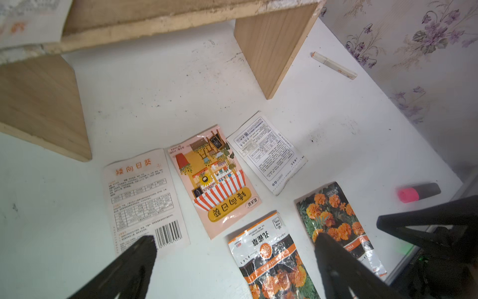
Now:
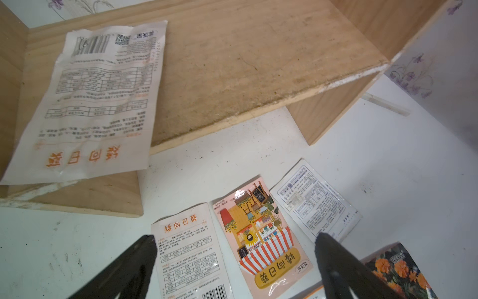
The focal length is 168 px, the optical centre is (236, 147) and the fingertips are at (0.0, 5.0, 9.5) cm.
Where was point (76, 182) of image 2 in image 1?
out of view
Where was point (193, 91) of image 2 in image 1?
out of view
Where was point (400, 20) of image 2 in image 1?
out of view
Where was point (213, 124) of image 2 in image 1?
[145, 21]
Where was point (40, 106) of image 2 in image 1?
out of view
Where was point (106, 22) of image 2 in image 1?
out of view
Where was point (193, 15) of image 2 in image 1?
out of view
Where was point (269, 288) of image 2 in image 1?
[220, 221]
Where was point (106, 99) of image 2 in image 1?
out of view
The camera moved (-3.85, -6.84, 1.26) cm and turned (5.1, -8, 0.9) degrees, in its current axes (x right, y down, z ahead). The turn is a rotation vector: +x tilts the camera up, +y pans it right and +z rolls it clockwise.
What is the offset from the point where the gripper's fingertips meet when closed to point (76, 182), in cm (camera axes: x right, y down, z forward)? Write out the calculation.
Same point in image 1: out of view, so can't triangulate
Depth by eye ≈ 13.1 cm
Right of the camera = (x - centre x) * depth / focal length = (76 - 236) * 13.1 / 168 = -12.5 cm
Down from the camera = (y - centre y) * depth / focal length = (182 - 147) * 13.1 / 168 = 2.7 cm
From the fingertips = (right, down, depth) - fingertips = (-12.5, 2.7, 13.1) - (0.0, 5.0, 9.5) = (-12.5, -2.3, 3.6) cm
Between the fingers? no
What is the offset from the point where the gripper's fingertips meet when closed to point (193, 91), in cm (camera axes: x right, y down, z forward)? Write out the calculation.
Same point in image 1: out of view, so can't triangulate
Depth by eye ≈ 16.3 cm
Right of the camera ≈ -4.1 cm
Down from the camera ≈ -5.1 cm
From the fingertips = (right, down, depth) - fingertips = (-4.1, -5.1, 16.3) - (0.0, 5.0, 9.5) = (-4.1, -10.1, 6.8) cm
Between the fingers? no
